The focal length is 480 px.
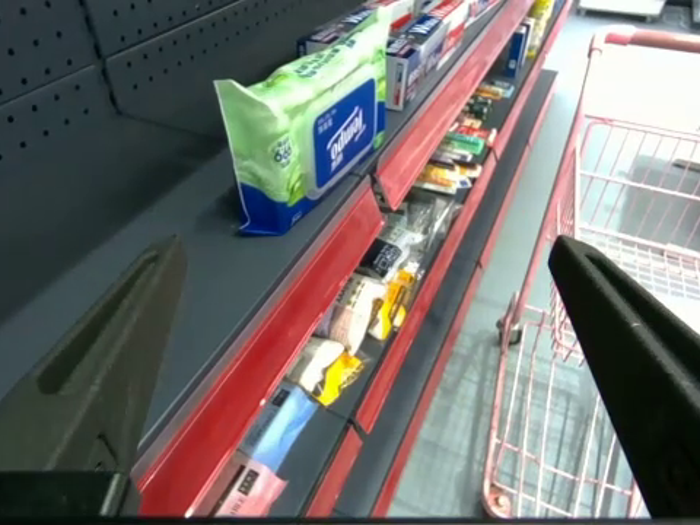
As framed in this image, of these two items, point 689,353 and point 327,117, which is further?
point 327,117

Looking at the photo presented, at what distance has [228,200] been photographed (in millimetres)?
400

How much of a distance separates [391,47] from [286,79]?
22.3 cm

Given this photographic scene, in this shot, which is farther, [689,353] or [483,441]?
[483,441]

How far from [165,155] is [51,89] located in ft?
0.452

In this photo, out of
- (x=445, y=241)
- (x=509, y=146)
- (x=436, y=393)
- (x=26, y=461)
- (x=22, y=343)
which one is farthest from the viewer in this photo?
(x=509, y=146)

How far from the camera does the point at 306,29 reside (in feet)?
2.543

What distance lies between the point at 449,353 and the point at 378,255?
1.977ft

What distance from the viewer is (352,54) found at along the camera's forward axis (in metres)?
0.365

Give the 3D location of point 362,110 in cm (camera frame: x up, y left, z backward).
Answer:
(12.4, -1.0, -39.4)

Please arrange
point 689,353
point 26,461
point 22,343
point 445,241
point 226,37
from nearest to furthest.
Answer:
1. point 26,461
2. point 689,353
3. point 22,343
4. point 226,37
5. point 445,241

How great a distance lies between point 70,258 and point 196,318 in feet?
0.436

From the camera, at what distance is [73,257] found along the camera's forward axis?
1.182 ft

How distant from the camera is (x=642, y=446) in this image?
3.65 inches

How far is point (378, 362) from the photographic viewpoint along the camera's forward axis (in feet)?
2.591

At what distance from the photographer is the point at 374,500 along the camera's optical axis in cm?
100.7

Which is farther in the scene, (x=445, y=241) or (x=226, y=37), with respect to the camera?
(x=445, y=241)

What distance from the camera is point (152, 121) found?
0.528 metres

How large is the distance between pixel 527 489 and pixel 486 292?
25.01 inches

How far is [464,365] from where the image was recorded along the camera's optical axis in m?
1.391

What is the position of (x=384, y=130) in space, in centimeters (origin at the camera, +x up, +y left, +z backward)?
(12.4, -3.2, -45.4)

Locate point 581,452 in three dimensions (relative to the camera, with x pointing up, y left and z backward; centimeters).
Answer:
(-48.4, -58.6, -122.6)

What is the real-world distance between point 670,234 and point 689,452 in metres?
2.126
